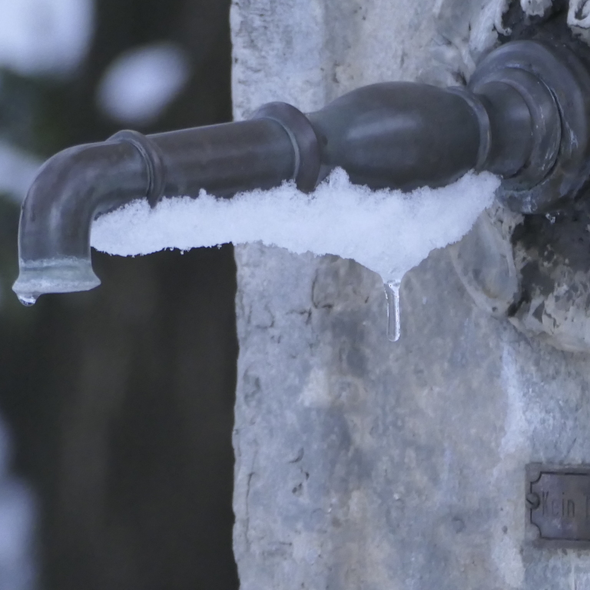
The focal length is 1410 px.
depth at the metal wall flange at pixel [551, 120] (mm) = 706
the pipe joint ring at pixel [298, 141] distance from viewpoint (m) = 0.641
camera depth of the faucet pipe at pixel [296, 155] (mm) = 640
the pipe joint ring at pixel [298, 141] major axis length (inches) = 1.6
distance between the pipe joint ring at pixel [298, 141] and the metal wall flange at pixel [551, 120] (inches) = 5.6
